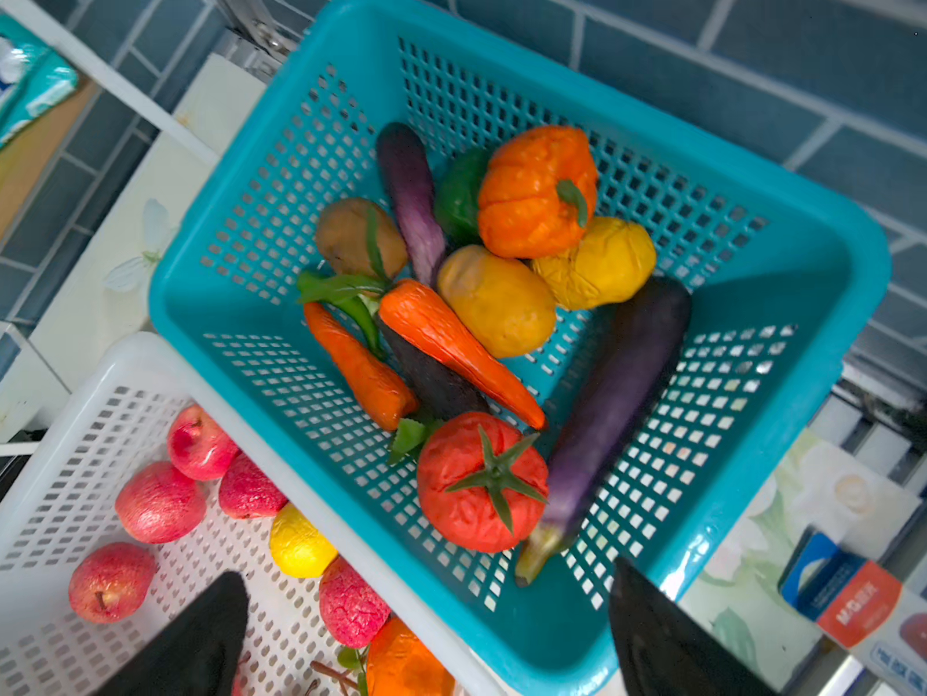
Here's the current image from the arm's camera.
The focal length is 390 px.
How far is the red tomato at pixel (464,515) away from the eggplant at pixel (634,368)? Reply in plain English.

roughly 5.5 inches

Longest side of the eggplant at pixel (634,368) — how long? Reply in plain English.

7.4 inches or so.

